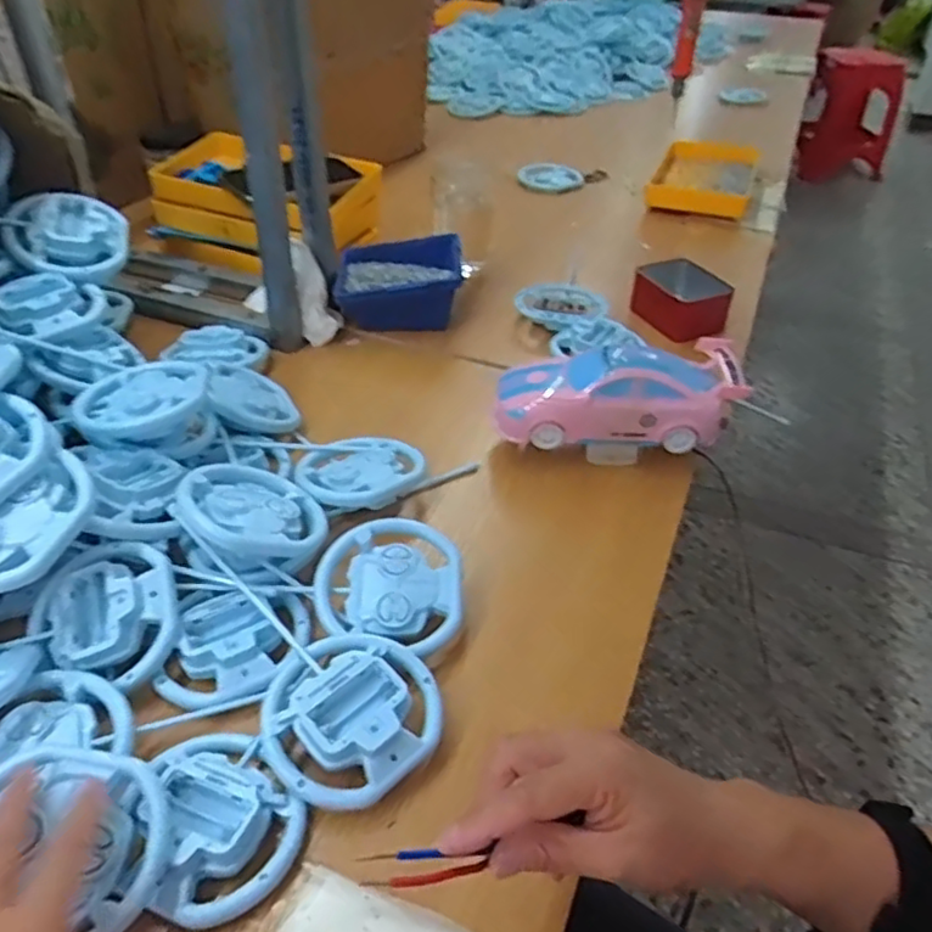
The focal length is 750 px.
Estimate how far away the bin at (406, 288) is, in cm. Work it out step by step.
Edges: (334, 282), (462, 282)
Real size ≈ 14.6 cm
Apparent size = 462 - 334 = 128 px
Distance = focal length · real size / apparent size = 750 · 14.6 / 128 = 85.5 cm
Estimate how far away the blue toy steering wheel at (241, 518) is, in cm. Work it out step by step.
Edges: (181, 481), (320, 549)
Real size ≈ 11.3 cm
Apparent size = √((320 - 181)² + (549 - 481)²) = 155 px
Distance = focal length · real size / apparent size = 750 · 11.3 / 155 = 54.7 cm
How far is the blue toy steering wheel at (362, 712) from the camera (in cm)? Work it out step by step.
Edges: (259, 722), (443, 722)
Real size ≈ 11.2 cm
Apparent size = 443 - 259 = 184 px
Distance = focal length · real size / apparent size = 750 · 11.2 / 184 = 45.7 cm
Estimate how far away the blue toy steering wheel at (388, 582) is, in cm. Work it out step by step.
Edges: (312, 591), (462, 591)
Real size ≈ 10.6 cm
Apparent size = 462 - 312 = 150 px
Distance = focal length · real size / apparent size = 750 · 10.6 / 150 = 53.0 cm
